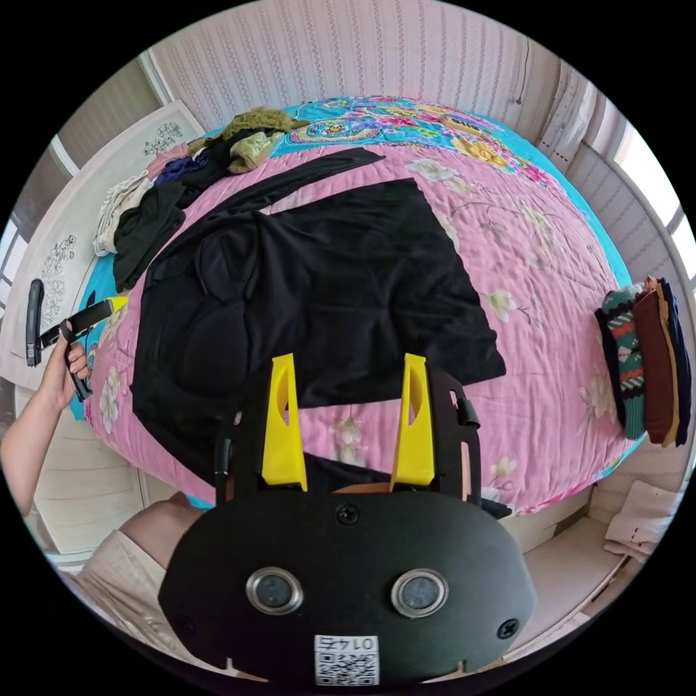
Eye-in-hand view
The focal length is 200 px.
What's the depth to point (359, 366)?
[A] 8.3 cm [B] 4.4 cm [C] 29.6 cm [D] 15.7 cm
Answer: [C] 29.6 cm
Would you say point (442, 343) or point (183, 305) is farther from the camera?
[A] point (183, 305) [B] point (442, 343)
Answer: [A] point (183, 305)
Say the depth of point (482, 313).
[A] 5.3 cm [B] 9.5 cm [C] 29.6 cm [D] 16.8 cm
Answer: [C] 29.6 cm
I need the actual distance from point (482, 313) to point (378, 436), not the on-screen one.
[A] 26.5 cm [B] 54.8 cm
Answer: [A] 26.5 cm
